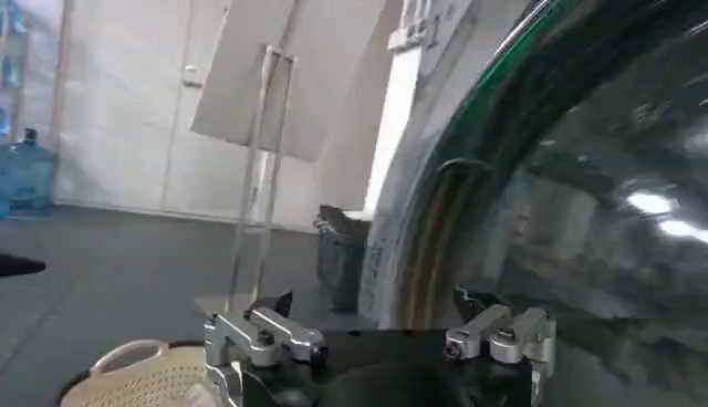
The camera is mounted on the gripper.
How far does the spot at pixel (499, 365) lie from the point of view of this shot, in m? Approx. 0.129 meters.
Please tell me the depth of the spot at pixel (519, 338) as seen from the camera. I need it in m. Approx. 0.134 meters.
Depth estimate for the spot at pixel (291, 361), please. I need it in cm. Approx. 12.4 centimeters.
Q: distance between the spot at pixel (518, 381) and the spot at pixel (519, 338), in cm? Approx. 1.7 centimeters.
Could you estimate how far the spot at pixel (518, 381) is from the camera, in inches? Approx. 4.8 inches.
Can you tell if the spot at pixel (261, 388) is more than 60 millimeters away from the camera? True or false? True.
